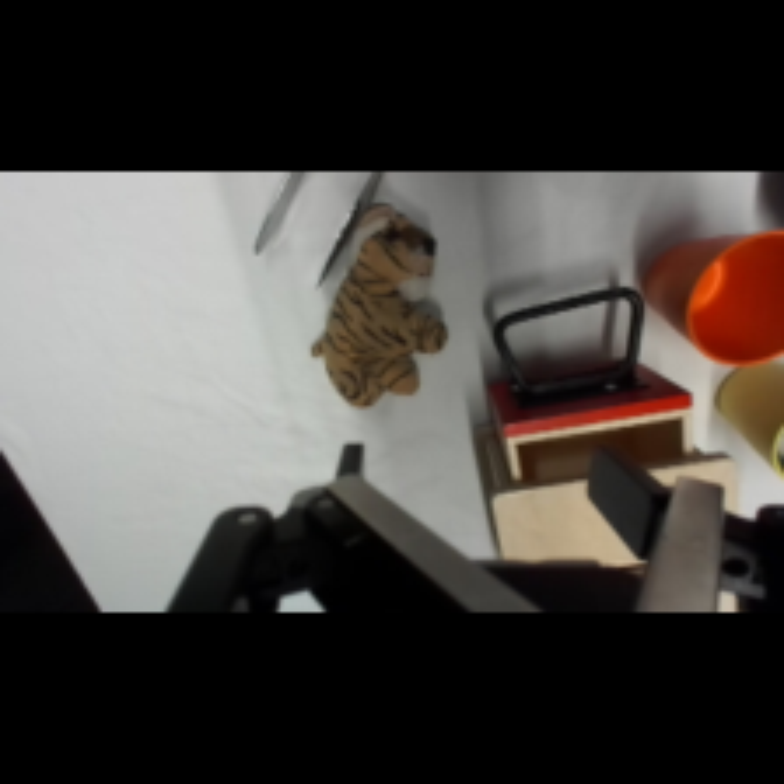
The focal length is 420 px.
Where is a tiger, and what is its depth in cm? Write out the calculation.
Location: (372, 337)
Endpoints: (357, 403), (423, 230)
Apparent size = √((423 − 357)² + (403 − 230)²) = 185 px
Physical size ≈ 12.6 cm
Depth = focal length × physical size / apparent size = 420 × 12.6 / 185 = 28.6 cm
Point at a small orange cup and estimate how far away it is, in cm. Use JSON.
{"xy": [726, 295], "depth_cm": 31.4}
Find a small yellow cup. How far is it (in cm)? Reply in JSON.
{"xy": [754, 397], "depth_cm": 31.6}
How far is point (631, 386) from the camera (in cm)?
29.6
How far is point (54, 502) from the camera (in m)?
0.453
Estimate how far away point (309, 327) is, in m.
0.359
